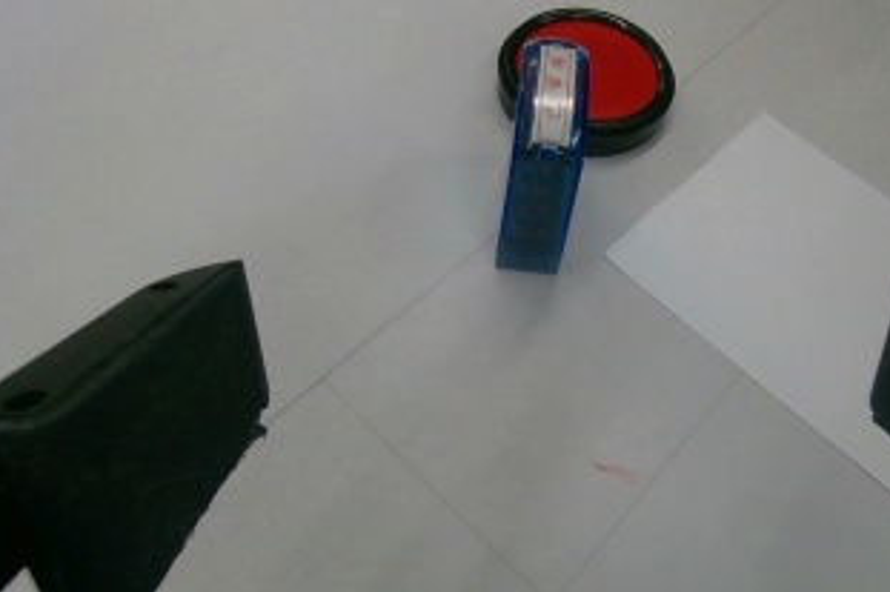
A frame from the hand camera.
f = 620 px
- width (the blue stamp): 0.8 inches
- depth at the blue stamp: 6.5 inches
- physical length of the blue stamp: 2.7 inches
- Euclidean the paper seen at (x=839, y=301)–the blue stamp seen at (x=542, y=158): 4.9 inches
